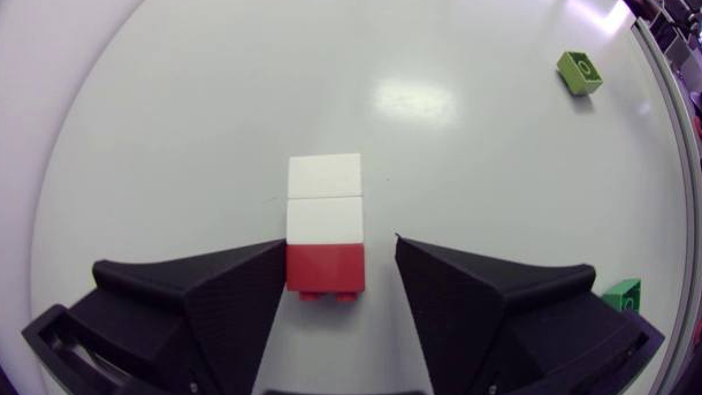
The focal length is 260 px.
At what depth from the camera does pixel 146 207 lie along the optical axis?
145mm

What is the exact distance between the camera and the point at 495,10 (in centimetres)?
16.6

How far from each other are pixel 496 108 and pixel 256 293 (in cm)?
16.6

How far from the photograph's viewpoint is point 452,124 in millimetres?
142

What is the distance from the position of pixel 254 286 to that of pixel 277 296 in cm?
2.7

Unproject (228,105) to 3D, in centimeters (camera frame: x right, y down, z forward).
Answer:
(-8.5, -6.2, 15.8)

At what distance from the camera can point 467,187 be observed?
0.437ft

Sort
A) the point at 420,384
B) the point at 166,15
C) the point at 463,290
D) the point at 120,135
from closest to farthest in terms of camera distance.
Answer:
1. the point at 463,290
2. the point at 420,384
3. the point at 120,135
4. the point at 166,15

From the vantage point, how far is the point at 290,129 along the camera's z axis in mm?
149

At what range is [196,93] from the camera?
165 millimetres

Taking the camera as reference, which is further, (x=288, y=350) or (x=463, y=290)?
(x=288, y=350)

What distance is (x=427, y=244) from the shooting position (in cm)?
10.5

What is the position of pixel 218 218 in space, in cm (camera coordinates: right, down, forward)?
(-7.8, 1.3, 14.0)

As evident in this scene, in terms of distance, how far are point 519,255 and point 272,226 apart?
0.452 ft

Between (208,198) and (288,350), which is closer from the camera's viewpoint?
(288,350)

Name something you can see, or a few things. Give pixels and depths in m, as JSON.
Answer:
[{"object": "white table", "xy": [470, 149], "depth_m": 0.138}, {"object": "red brick", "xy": [326, 267], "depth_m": 0.116}]

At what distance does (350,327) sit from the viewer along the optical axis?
121mm

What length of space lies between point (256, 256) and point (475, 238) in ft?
0.350
